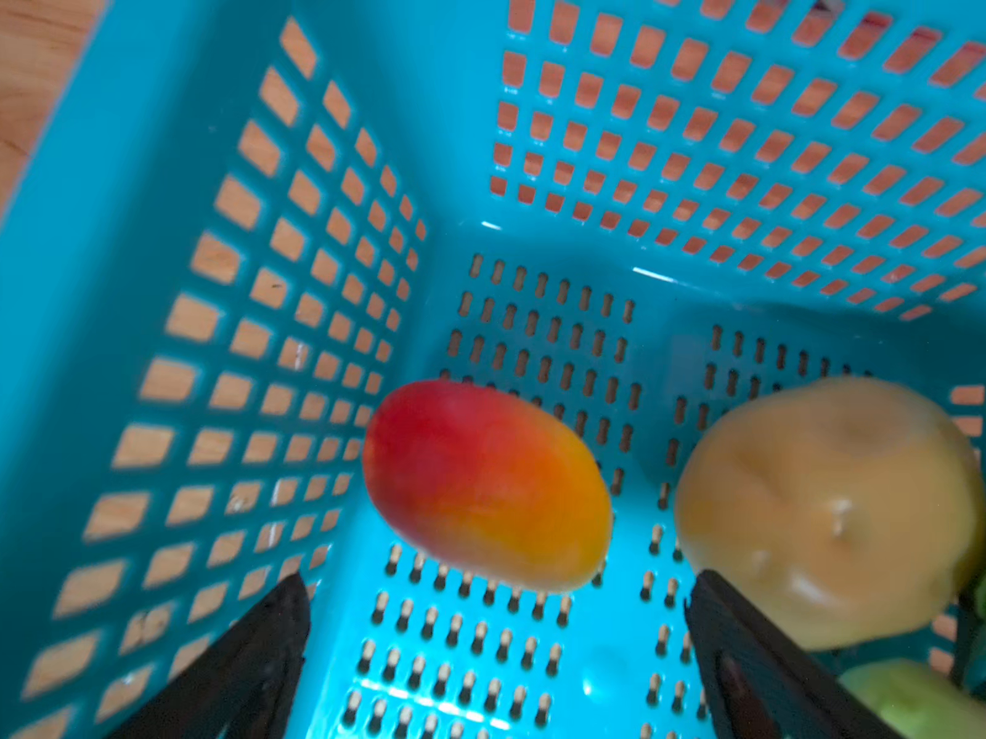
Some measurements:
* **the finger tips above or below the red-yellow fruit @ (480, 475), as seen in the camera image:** below
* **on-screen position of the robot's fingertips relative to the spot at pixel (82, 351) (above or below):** below
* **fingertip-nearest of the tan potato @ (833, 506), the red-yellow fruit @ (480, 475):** the red-yellow fruit
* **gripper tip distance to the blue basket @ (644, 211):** 120 mm
